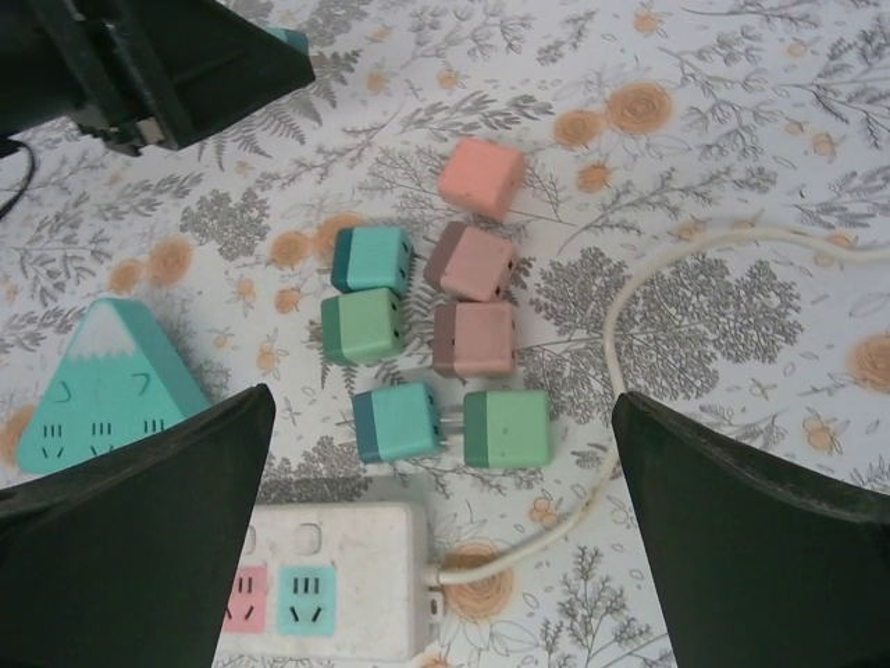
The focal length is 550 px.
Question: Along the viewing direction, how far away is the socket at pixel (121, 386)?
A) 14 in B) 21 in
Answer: A)

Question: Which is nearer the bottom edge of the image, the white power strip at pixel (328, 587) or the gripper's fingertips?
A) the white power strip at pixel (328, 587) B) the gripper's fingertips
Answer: A)

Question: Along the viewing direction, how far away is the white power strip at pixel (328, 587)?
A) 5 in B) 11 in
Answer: B)

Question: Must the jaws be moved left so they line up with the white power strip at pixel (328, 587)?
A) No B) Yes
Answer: B)

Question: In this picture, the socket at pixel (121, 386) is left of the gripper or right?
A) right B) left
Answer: B)

